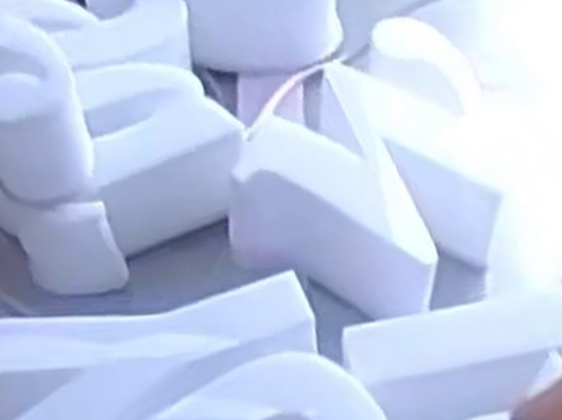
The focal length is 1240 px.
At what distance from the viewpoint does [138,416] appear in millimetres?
375

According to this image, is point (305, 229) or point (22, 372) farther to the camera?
point (305, 229)

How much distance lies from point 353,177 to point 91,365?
113 mm

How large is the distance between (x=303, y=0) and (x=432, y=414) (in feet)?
0.654

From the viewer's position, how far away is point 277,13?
0.511 meters

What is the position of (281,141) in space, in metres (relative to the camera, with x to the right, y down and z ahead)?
(0.000, -0.024, 0.440)

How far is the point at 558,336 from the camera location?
15.40 inches

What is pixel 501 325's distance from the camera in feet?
1.295

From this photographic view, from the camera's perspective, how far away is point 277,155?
1.431 feet

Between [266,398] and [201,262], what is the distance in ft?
0.348

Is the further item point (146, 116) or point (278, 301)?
point (146, 116)

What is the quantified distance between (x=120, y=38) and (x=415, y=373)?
0.646 feet

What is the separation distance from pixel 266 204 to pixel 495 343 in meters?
0.099

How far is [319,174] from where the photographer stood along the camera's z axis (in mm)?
433

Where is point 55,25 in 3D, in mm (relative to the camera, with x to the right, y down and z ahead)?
(-92, -75, 499)

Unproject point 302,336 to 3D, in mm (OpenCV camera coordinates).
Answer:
(7, 40, 392)

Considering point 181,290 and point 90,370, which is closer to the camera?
point 90,370

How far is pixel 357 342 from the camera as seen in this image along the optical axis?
0.393 meters

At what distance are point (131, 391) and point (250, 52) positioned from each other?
19.2cm

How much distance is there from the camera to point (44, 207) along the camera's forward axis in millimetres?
443

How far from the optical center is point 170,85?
1.517 ft
